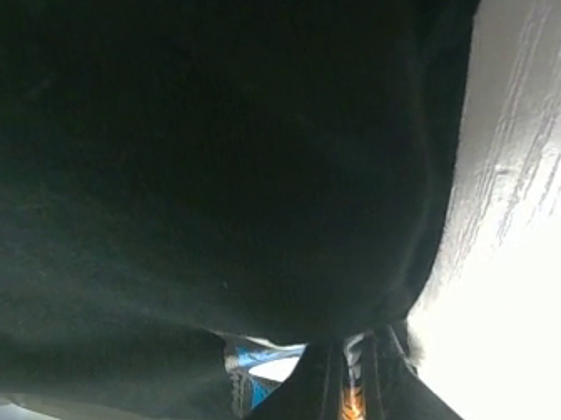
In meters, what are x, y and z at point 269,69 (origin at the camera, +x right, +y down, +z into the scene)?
(-0.001, -0.019, 0.092)

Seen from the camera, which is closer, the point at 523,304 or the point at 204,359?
the point at 523,304

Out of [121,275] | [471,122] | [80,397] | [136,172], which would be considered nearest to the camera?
[471,122]

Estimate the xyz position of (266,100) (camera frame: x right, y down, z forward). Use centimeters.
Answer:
(-0.2, -1.6, 9.6)

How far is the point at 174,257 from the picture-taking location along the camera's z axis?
0.407 ft

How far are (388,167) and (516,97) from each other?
2.4cm

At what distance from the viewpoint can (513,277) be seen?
11.9 centimetres

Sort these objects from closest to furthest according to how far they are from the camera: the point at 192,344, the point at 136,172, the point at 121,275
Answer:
the point at 136,172, the point at 121,275, the point at 192,344

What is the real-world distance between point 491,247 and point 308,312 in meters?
0.040

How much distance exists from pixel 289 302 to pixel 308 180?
0.034m

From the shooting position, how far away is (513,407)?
17.6cm

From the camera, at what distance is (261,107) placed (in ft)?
0.320

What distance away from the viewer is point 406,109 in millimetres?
93

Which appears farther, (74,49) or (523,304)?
(523,304)

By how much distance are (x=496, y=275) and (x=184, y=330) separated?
76 mm

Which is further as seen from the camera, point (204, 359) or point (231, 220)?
point (204, 359)

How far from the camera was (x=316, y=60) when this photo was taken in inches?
3.51

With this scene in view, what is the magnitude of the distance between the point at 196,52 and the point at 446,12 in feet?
0.113

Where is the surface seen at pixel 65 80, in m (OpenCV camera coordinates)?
(-0.031, -0.019, 0.101)

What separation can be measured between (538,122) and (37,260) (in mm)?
102

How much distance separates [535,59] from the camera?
0.079 metres

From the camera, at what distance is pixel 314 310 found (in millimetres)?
132

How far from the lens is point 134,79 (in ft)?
0.323
